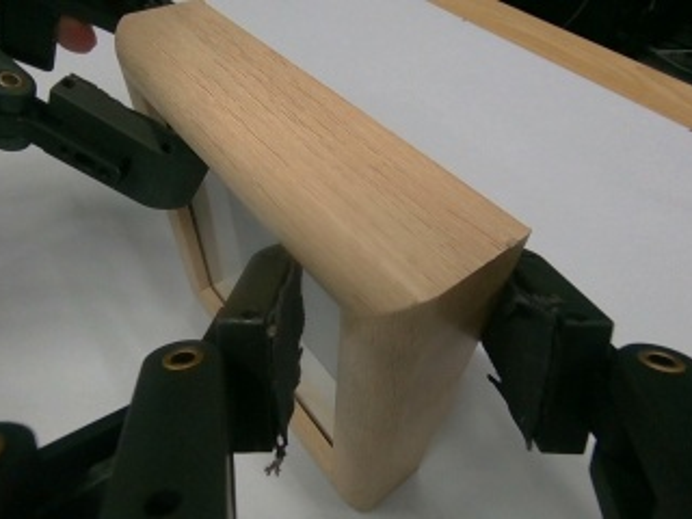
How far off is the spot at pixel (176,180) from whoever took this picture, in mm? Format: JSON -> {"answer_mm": 126}
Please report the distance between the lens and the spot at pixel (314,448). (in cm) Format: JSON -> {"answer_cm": 16.5}
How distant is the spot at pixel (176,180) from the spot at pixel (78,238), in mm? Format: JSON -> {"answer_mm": 146}
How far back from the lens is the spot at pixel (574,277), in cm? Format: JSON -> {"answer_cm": 22.4}
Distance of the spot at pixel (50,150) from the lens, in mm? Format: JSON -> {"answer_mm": 118}
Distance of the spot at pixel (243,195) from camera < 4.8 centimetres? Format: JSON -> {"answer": false}
